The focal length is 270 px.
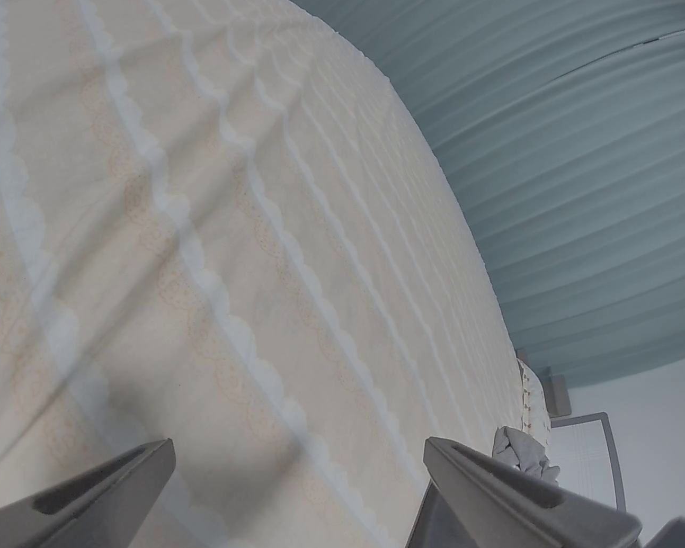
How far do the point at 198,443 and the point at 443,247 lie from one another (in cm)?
58.2

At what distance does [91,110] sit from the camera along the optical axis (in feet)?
0.347

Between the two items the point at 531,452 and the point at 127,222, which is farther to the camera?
the point at 531,452

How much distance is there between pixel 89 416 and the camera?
0.067 meters

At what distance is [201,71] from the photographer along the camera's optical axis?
188 mm

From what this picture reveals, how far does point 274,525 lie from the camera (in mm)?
106

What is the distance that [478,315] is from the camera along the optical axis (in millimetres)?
696

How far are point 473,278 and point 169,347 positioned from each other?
0.835 meters

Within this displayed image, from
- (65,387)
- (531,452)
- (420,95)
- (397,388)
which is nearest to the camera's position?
(65,387)

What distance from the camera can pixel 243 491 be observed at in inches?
4.06

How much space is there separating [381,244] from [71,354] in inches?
11.92

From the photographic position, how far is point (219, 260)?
14.4cm

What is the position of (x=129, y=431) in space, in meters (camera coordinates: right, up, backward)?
(-0.083, -0.061, -0.077)

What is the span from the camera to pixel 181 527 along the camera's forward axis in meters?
0.073

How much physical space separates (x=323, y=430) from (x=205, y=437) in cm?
8.3

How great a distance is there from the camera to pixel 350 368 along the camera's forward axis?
0.203m

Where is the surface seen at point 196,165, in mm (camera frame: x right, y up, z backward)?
(-88, 70, -152)

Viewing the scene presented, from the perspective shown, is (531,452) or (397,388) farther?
(531,452)

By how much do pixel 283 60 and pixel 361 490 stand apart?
47.6 centimetres

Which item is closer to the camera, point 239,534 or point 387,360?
point 239,534

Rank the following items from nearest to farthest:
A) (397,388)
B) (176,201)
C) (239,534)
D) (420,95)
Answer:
(239,534)
(176,201)
(397,388)
(420,95)

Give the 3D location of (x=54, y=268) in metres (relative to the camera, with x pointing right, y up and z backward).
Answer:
(-0.114, 0.006, -0.074)

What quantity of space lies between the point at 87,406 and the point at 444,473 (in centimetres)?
13.3
